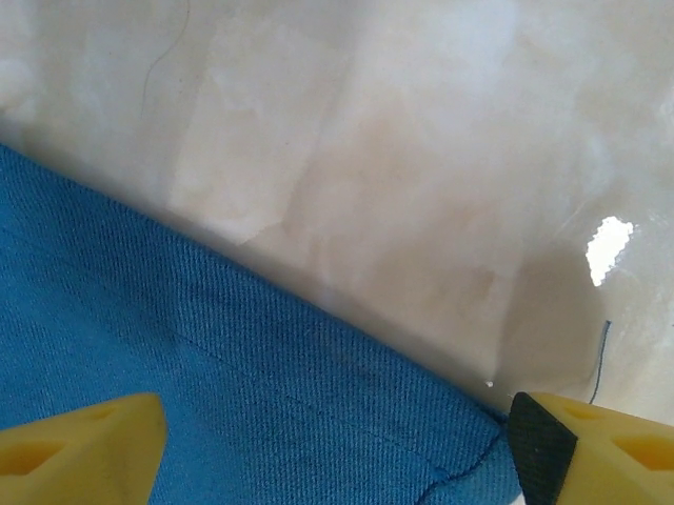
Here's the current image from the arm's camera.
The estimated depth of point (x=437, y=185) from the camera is 3.6 inches.
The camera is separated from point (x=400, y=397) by 4.2 inches.
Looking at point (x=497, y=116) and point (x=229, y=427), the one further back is point (x=229, y=427).
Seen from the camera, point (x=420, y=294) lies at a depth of 3.9 inches.
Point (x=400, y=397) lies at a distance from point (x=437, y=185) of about 2.1 inches.
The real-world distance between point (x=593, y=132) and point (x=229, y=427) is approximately 4.6 inches.
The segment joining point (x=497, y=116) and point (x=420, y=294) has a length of 1.7 inches.
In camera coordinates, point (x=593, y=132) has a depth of 3.3 inches.
